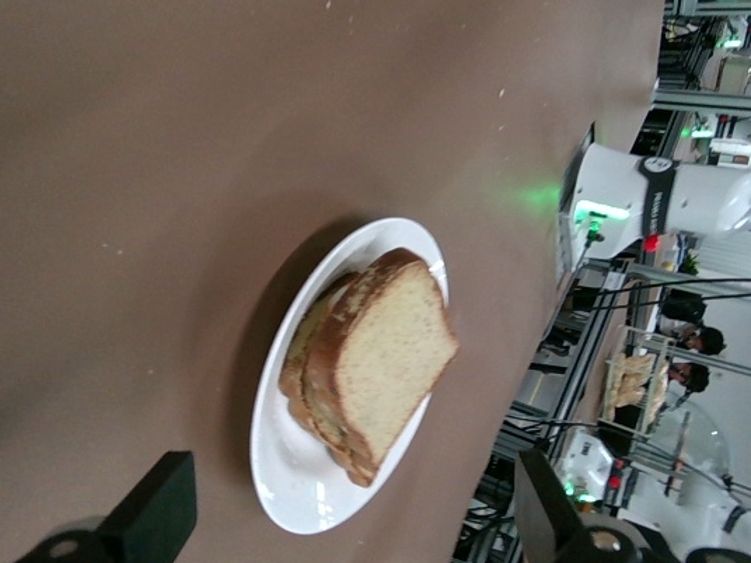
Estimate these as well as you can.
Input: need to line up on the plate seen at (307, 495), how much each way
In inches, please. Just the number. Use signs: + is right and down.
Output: -1.9, 4.7
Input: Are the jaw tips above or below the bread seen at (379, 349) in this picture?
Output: Below
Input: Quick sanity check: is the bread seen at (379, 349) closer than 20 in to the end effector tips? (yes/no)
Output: Yes
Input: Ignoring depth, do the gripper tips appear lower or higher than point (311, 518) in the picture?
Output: Higher
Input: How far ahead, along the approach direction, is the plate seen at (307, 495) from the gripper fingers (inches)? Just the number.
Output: 7.7
